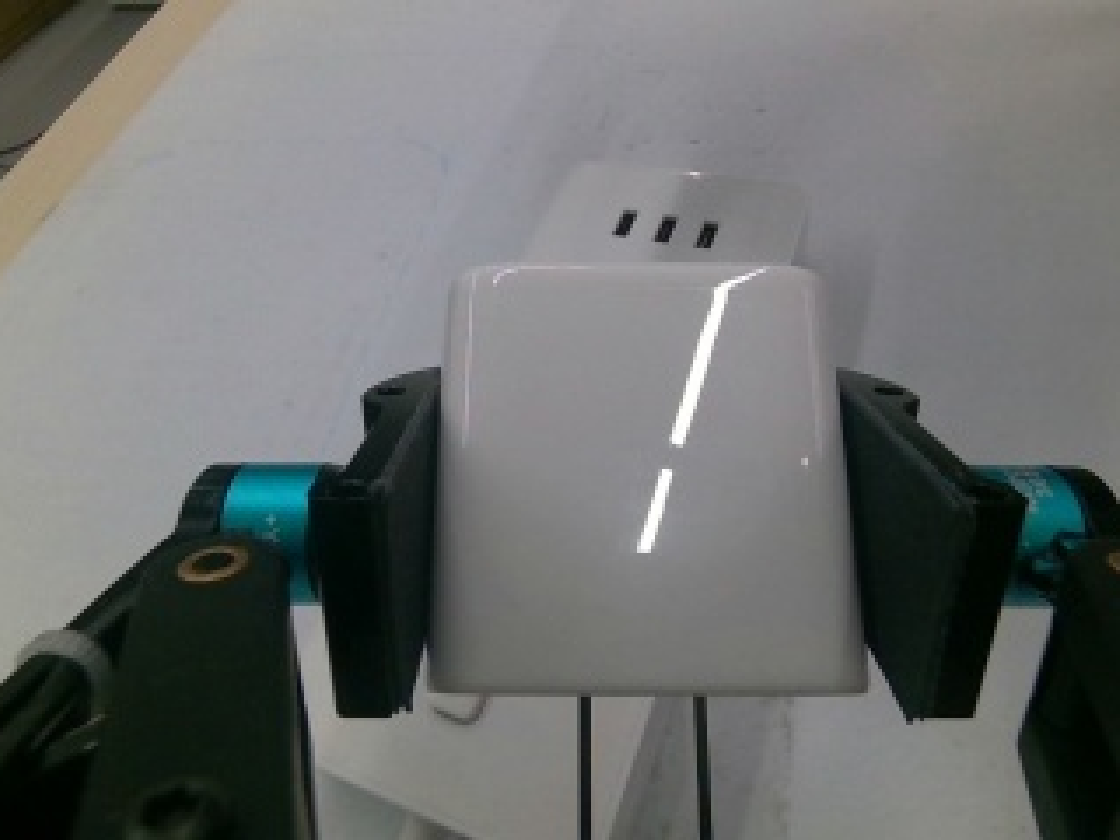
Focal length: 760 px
the glossy white plug block located at (642, 530) width, estimated:
0.047 meters
camera range to the glossy white plug block located at (642, 530):
0.089 meters
